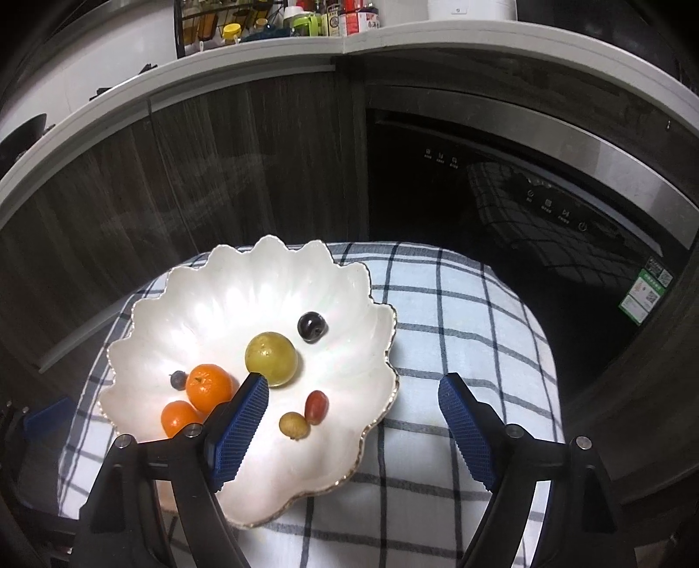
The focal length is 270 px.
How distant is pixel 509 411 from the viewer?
0.653 feet

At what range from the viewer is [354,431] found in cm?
17.4

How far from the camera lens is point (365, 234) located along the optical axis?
691 mm

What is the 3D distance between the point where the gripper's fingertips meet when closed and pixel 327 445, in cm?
9.6

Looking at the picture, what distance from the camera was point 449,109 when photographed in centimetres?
30.5

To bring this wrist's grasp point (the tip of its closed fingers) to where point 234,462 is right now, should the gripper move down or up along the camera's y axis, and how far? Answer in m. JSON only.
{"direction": "down", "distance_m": 0.018}

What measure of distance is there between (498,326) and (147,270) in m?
0.603

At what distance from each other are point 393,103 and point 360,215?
31.5 centimetres

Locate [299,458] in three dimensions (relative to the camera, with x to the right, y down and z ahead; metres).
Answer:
(-0.042, 0.124, 0.183)

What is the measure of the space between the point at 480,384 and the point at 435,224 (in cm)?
33.7

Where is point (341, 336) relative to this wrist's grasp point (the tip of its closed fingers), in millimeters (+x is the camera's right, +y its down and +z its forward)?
(-12, -3, 129)

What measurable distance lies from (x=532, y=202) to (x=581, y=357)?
0.245 metres

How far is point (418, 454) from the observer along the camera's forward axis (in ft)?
0.619

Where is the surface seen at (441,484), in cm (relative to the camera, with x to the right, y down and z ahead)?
(7.0, 14.4, 16.7)

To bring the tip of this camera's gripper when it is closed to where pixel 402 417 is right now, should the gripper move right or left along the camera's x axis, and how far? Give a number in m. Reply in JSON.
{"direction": "right", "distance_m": 0.041}

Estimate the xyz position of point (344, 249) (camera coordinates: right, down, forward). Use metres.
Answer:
(-0.011, -0.072, 0.374)

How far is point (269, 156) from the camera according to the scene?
450mm

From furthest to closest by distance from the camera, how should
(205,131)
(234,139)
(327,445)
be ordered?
(234,139) → (205,131) → (327,445)

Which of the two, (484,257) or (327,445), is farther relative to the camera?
(484,257)

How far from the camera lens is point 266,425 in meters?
0.208

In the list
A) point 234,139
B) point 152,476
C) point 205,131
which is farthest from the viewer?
point 234,139

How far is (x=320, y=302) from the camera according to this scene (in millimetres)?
278

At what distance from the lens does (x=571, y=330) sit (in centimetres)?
30.3

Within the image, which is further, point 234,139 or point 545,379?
point 234,139

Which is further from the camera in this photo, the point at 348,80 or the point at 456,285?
the point at 348,80

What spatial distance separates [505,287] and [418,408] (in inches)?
8.16

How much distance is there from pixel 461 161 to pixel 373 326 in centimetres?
30.5
